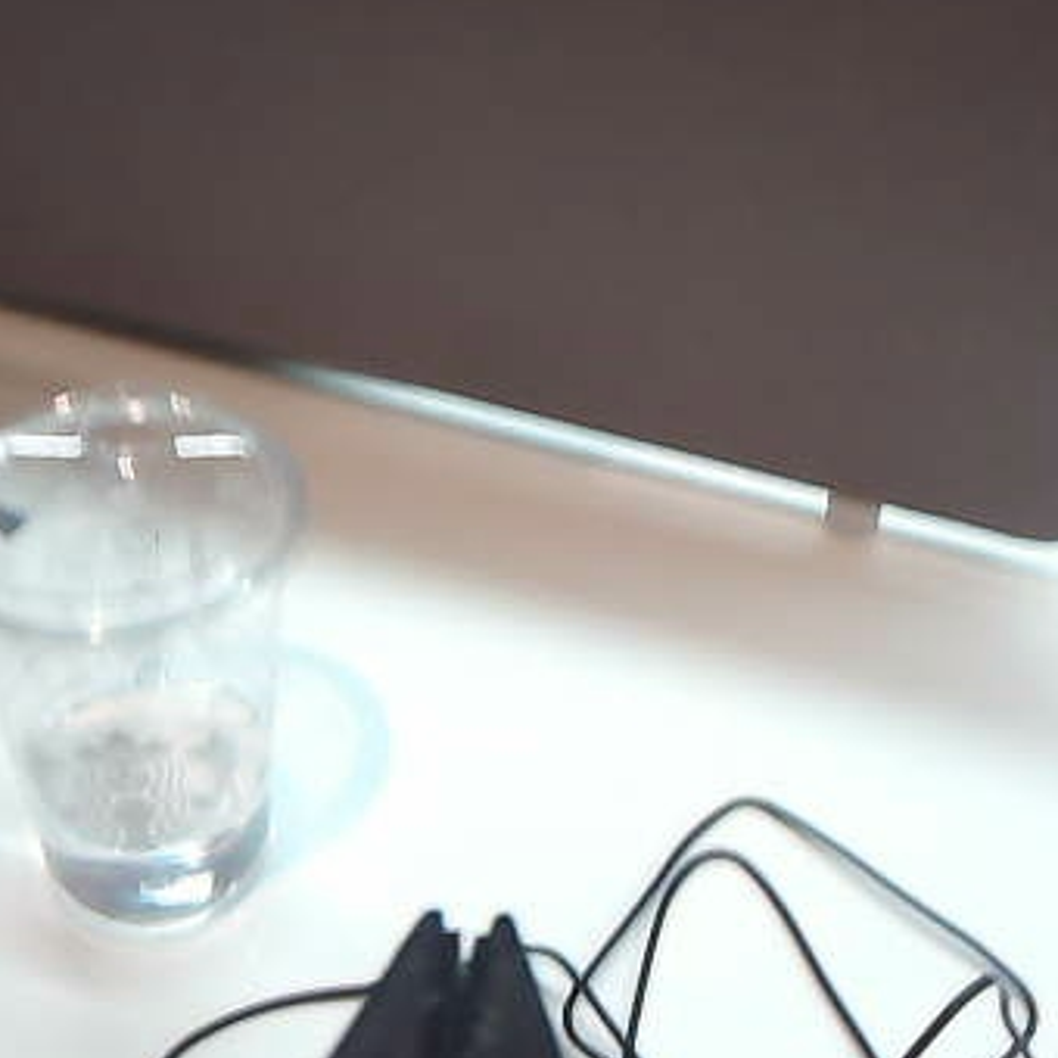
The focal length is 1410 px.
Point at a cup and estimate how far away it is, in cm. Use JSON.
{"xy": [107, 539], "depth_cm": 35.9}
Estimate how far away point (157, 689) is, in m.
0.36
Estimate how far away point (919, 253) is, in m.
0.51
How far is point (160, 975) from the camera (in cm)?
41.8
